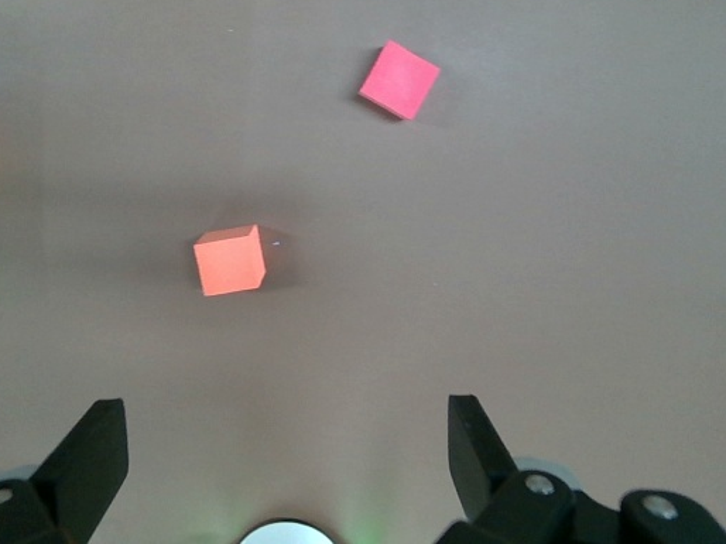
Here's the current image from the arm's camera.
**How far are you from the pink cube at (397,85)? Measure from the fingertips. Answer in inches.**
17.6 in

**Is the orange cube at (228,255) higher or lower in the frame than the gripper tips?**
higher

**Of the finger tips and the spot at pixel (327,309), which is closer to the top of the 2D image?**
the spot at pixel (327,309)

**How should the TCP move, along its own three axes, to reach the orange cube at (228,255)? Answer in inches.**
3.5 in to the left, 1.6 in down and 16.8 in forward

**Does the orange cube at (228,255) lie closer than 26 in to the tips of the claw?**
yes

